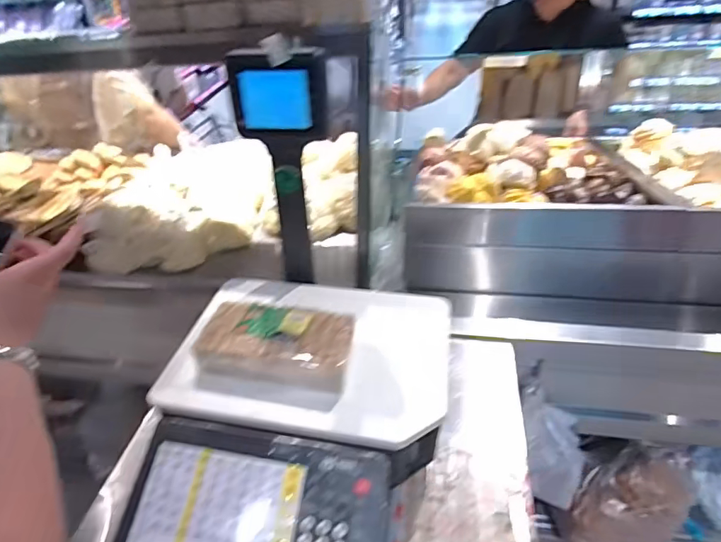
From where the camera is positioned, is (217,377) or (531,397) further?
(531,397)

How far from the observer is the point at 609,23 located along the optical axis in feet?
5.430

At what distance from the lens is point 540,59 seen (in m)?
1.488

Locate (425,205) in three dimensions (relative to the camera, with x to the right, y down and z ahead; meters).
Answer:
(0.129, -0.132, 0.965)

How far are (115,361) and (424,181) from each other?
1.250m

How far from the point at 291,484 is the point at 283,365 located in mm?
144

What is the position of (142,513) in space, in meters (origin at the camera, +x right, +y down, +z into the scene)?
(-0.260, 0.289, 0.549)

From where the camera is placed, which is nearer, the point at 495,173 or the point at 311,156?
the point at 495,173

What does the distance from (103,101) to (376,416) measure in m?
2.057

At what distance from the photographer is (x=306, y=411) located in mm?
606

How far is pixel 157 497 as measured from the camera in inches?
22.03

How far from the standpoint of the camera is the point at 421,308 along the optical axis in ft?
2.562

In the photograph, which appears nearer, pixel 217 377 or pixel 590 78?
pixel 217 377

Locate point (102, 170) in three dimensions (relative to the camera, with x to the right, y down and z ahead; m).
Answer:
(-0.879, -0.342, 1.552)

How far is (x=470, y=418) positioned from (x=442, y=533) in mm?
196

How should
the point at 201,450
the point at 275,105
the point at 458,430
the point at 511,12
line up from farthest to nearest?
the point at 511,12 → the point at 458,430 → the point at 275,105 → the point at 201,450

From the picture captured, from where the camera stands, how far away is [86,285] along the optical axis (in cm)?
148.2

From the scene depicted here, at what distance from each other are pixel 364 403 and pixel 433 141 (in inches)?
39.55

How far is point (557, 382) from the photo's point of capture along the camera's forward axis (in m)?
1.744

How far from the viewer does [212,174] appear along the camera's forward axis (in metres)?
1.469

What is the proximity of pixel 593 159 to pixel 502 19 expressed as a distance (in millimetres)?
713

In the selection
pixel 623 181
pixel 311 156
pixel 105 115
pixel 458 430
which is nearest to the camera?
pixel 458 430

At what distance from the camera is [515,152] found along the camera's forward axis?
111.3 centimetres
